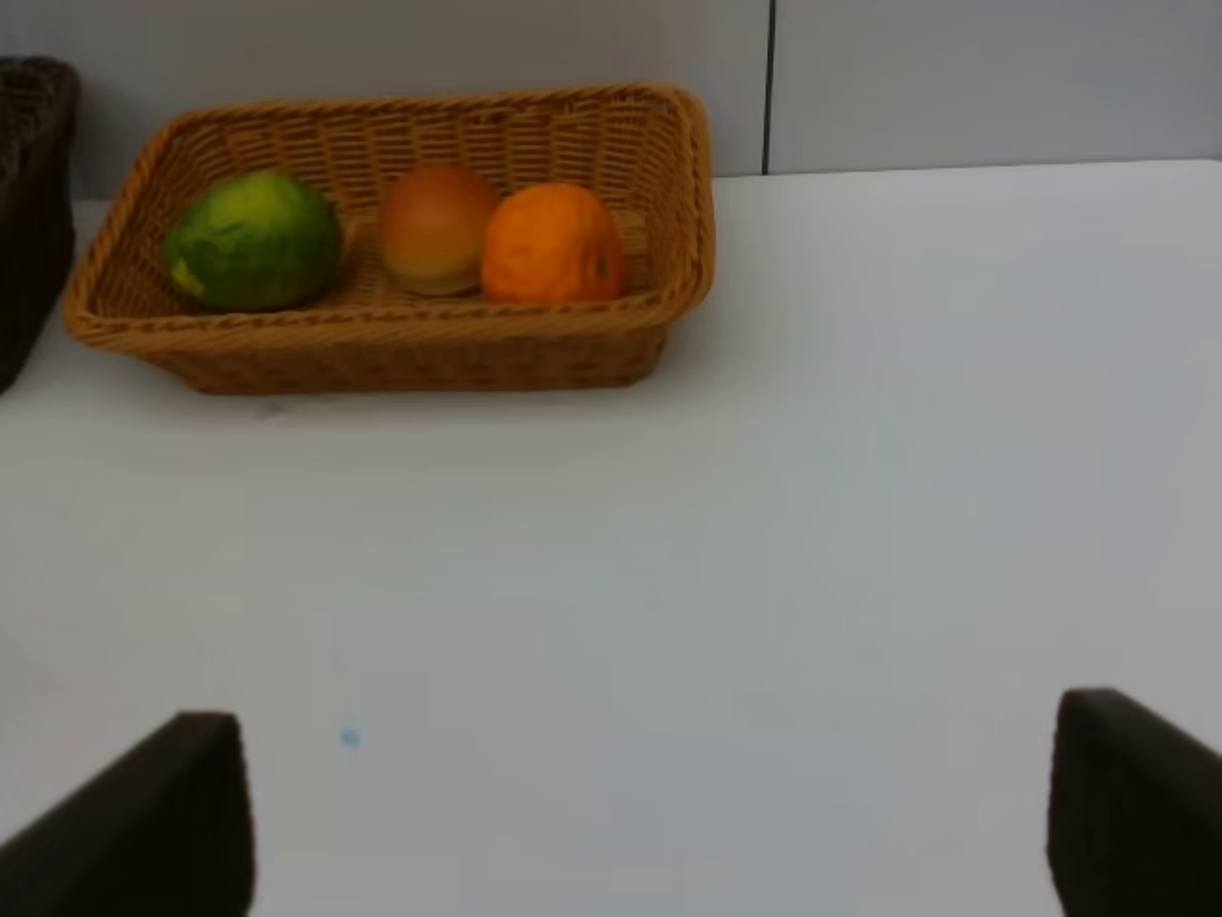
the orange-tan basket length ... 30.0 cm
